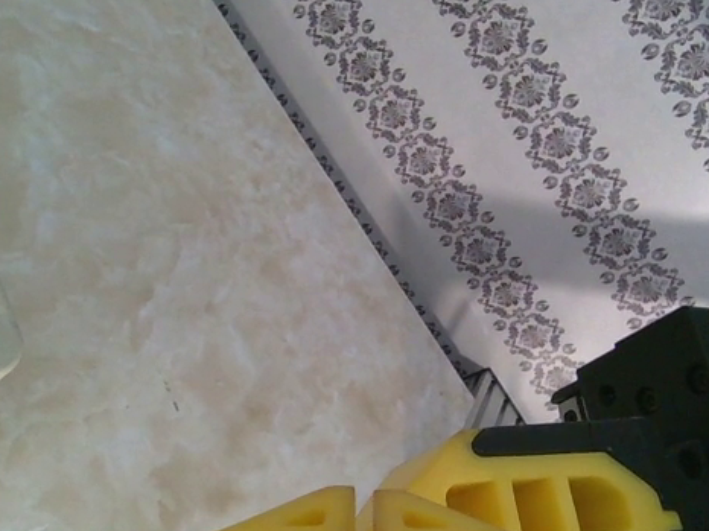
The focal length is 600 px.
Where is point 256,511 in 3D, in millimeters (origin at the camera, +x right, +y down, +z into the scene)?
(-65, 163, 388)

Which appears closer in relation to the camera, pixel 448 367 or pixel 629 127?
pixel 629 127

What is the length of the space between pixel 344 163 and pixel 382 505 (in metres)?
0.64

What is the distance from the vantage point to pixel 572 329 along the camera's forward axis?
2.173 feet

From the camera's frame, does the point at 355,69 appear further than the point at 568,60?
Yes

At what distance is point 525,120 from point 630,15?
12.7 centimetres

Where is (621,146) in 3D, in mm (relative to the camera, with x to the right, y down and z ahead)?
(258, -114, 581)

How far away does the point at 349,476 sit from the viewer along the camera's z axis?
0.47 m

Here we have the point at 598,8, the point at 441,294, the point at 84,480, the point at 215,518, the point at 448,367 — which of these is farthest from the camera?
the point at 441,294

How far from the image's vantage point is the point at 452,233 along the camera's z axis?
68.2cm

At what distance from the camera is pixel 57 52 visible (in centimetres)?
43.9

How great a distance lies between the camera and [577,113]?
0.59m

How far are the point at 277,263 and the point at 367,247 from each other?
0.15 metres

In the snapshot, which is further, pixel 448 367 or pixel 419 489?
pixel 448 367

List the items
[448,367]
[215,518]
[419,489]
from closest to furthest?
1. [419,489]
2. [215,518]
3. [448,367]

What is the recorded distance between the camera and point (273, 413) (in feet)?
1.44

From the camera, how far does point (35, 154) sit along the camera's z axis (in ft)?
1.27

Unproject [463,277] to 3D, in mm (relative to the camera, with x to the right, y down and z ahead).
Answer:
(126, 15, 695)

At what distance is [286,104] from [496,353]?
0.38 meters

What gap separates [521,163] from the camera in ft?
2.05

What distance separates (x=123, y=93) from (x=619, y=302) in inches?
20.37

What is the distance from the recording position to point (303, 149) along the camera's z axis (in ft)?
2.07

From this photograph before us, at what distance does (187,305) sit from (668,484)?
0.36m
